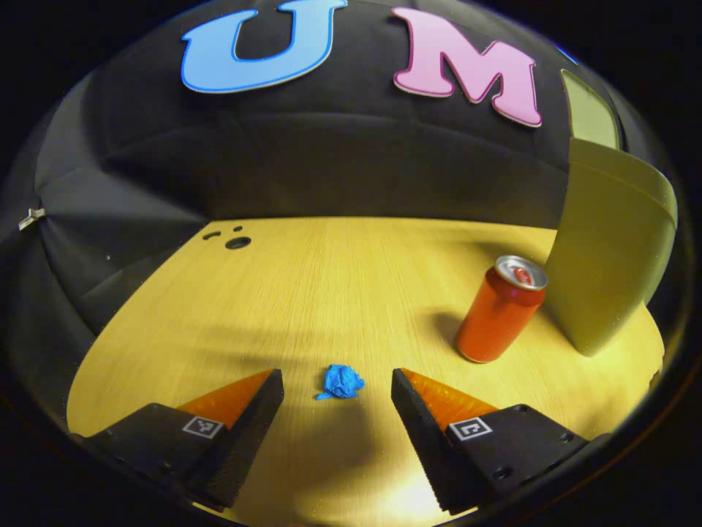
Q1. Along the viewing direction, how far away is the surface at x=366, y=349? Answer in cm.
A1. Approx. 23.0 centimeters.

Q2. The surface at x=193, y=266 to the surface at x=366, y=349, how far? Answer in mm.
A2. Approx. 338 millimeters.

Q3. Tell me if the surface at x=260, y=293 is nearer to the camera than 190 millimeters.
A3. No.

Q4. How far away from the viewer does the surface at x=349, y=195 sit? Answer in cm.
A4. Approx. 46.6 centimeters.

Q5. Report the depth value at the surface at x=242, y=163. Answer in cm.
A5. Approx. 38.4 centimeters.

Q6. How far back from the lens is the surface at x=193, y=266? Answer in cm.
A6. Approx. 35.2 centimeters.

